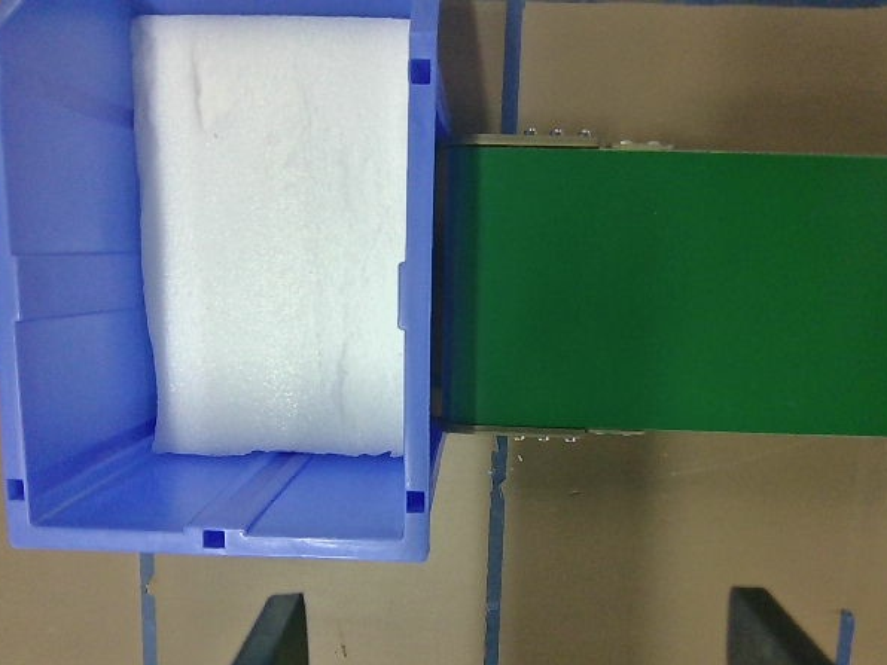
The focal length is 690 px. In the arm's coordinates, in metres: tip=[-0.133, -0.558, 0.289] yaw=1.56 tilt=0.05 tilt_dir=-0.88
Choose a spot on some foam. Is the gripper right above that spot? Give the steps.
Foam: pixel (273, 118)
Going straight down, the gripper lands at: (496, 411)
Gap right in the picture ≈ -0.127 m
Gap up in the picture ≈ 0.163 m
Picture right, in the arm's axes = (cos(yaw), sin(yaw)) = (cos(1.56), sin(1.56)) = (0.011, 1.000)
Picture up, in the arm's axes = (-sin(yaw), cos(yaw)) = (-1.000, 0.011)
Move = gap right × picture right + gap up × picture up = -0.127 × (0.011, 1.000) + 0.163 × (-1.000, 0.011) = (-0.164, -0.125) m
Target = tip + move = (-0.133, -0.558) + (-0.164, -0.125) = (-0.297, -0.683) m
Distance to move = √((-0.164)² + (-0.125)²) = 0.206 m
Lined up (within 0.02 m)? 0.206 ≥ 0.02, so no
